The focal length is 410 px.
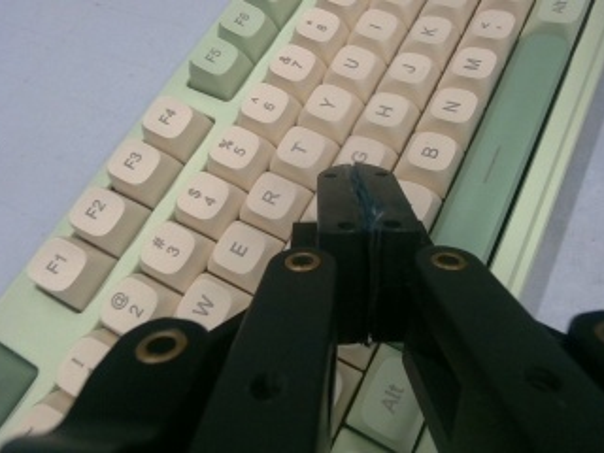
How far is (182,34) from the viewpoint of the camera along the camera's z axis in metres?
0.217

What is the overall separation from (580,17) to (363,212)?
0.392ft

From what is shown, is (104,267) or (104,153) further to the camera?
(104,153)

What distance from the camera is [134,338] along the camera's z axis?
63 millimetres

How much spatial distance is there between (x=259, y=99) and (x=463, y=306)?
10.3 centimetres

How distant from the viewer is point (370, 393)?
0.329 ft

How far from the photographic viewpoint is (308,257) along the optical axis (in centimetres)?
7.6

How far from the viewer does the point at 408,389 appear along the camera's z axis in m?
0.099

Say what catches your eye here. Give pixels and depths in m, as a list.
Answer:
- letter keys [301,150]: 0.131 m

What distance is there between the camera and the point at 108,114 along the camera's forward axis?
203 millimetres

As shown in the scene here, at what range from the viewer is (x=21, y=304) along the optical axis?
132mm

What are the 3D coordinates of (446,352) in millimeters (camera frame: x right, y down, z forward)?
(22, 19, 60)

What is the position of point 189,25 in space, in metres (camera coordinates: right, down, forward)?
(-0.058, -0.105, 0.219)

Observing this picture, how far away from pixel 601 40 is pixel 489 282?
12.6cm

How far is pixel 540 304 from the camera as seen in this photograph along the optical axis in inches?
4.92

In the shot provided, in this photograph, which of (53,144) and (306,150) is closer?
(306,150)

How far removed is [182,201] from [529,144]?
10.7 cm

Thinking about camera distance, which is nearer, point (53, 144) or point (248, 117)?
point (248, 117)
